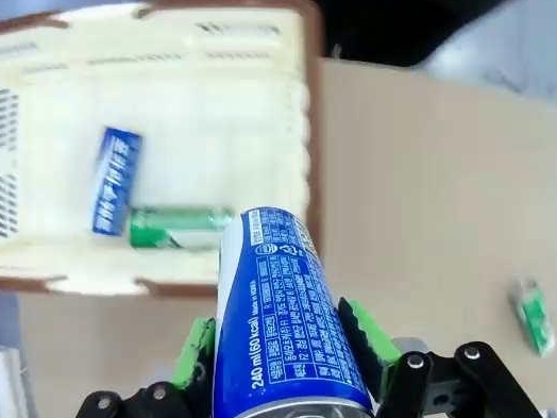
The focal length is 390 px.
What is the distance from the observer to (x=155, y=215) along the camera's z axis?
0.45 metres

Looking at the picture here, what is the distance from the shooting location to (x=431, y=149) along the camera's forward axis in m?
0.53

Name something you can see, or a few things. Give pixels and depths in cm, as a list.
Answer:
- green can [178,227]: 44.6 cm
- basket [310,126]: 30.3 cm

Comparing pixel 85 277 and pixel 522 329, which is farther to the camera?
pixel 522 329

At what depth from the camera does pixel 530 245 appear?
0.55 m

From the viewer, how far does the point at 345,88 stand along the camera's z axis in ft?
1.67

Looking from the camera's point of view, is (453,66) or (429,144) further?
(453,66)

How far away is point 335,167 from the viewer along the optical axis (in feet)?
1.68

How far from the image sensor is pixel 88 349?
48.7 cm

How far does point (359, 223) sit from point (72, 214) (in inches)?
15.56

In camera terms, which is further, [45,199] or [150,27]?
[45,199]

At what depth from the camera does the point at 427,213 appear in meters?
0.53

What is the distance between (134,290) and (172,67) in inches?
11.95

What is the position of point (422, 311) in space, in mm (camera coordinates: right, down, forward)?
(217, 150, 536)

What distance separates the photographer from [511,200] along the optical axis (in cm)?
54.5

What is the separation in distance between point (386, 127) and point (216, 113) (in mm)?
233

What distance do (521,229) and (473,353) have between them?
0.56 m

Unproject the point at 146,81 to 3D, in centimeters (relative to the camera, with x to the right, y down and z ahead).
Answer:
(-17.5, -17.3, 47.7)
